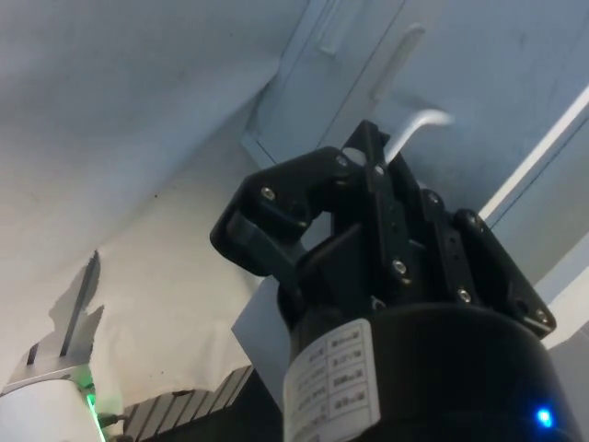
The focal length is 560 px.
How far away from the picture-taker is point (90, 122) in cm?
48.8

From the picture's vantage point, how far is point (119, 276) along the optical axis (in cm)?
66.2

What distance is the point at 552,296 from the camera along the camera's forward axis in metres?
0.39

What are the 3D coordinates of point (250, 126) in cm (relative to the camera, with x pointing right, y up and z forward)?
(-5.0, 11.4, 60.9)

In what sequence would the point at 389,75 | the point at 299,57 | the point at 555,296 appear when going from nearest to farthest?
the point at 555,296 → the point at 389,75 → the point at 299,57

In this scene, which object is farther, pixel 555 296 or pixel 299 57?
pixel 299 57

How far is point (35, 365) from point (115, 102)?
1.248 feet

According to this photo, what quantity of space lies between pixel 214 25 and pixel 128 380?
1.888 feet

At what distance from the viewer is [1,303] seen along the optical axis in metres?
0.58

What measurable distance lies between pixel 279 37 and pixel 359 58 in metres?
0.09

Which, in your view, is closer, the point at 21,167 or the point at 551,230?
the point at 551,230

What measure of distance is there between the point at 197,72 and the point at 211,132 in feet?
0.25

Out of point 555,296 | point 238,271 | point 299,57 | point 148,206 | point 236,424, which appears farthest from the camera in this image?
point 236,424

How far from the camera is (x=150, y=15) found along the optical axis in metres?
0.45

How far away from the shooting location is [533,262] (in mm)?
398

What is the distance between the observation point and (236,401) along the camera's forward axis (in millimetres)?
1177

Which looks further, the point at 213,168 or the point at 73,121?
the point at 213,168

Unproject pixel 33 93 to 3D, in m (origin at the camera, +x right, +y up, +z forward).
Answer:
(-0.204, 0.107, 0.440)

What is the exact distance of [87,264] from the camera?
0.62m

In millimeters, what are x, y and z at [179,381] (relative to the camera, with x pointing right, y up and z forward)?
(-197, -255, 952)

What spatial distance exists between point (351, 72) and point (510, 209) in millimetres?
193

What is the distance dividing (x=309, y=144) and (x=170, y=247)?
23.5cm

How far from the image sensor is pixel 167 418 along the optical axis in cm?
104.9
